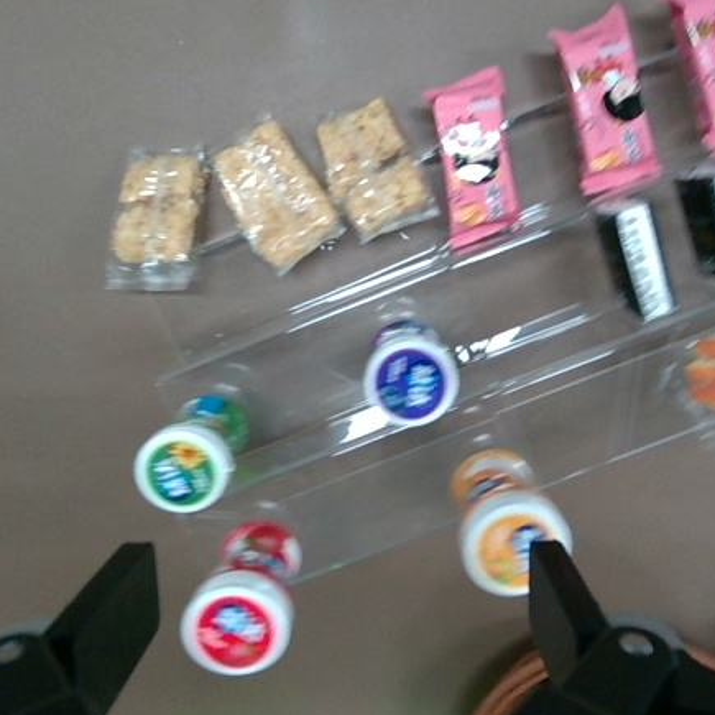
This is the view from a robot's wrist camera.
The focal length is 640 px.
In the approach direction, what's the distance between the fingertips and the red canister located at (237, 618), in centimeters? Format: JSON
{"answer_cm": 17.1}

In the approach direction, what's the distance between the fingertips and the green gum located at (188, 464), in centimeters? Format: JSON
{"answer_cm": 22.9}

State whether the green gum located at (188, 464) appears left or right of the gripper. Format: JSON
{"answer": "left"}

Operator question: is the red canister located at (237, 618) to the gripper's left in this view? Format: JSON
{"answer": true}

